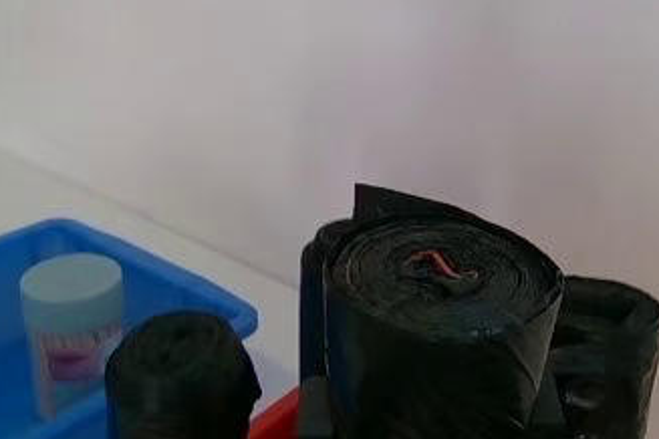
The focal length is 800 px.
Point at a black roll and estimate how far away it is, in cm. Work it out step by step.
Location: (440, 301)
Edges: (329, 370), (531, 405)
Size in pixels = √((531 − 329)² + (405 − 370)²) = 205 px
True size ≈ 3.8 cm
Depth = focal length × true size ÷ size in pixels = 800 × 3.8 ÷ 205 = 14.8 cm
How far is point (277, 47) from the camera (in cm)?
52.1
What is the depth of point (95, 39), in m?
0.63
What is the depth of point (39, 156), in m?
0.72
